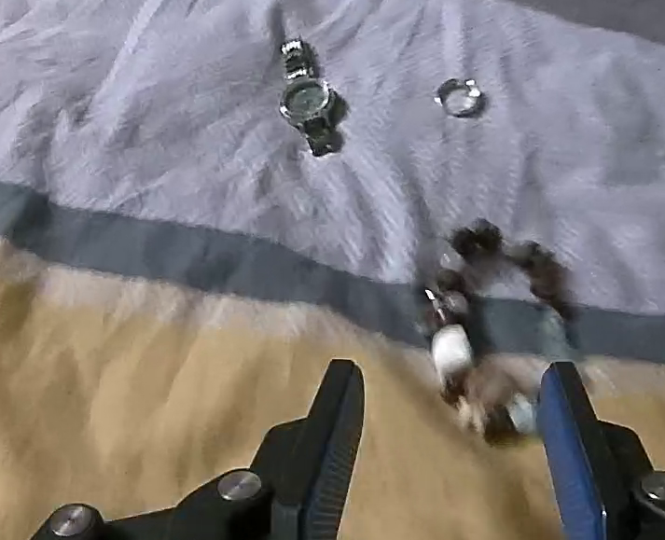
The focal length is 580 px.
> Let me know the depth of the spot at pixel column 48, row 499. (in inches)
5.9 in
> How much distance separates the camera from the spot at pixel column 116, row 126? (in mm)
223 mm
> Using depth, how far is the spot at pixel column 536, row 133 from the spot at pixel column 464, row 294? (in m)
0.088 m
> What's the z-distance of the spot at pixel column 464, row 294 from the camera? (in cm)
19.3 cm
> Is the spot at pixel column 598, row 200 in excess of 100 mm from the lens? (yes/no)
Yes
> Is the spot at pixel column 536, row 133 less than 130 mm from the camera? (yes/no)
No
